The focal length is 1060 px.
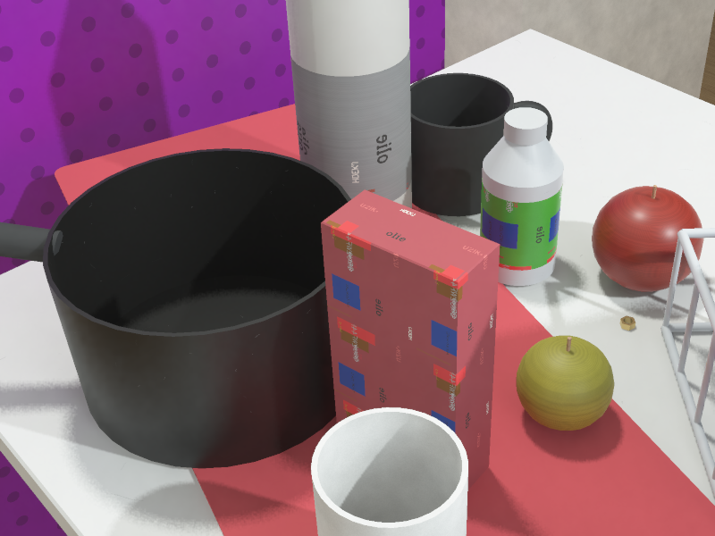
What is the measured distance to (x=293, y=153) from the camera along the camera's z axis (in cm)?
96.4

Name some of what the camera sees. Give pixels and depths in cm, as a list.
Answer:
- box (412, 317): 57.1 cm
- mug (457, 149): 83.6 cm
- bottle (523, 198): 75.3 cm
- pot (193, 277): 81.5 cm

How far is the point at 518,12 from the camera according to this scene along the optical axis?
1721mm

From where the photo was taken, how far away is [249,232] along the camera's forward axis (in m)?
0.795

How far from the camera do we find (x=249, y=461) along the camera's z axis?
675 millimetres

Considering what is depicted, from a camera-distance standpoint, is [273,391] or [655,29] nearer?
[273,391]

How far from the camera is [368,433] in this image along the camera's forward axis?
1.846 feet

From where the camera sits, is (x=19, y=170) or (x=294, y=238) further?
(x=19, y=170)

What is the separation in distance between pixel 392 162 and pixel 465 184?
0.080m

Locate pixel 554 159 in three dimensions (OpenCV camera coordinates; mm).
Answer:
(140, -77, 756)

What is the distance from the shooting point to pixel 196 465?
67.2 centimetres

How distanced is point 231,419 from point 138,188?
19.8cm

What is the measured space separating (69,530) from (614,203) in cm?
43.7

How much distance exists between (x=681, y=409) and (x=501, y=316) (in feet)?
0.473

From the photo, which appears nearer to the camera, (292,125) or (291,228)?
(291,228)

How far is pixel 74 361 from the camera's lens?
0.682 meters

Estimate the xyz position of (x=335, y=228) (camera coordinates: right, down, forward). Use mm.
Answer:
(-12, -21, 573)

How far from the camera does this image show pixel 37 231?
684 mm
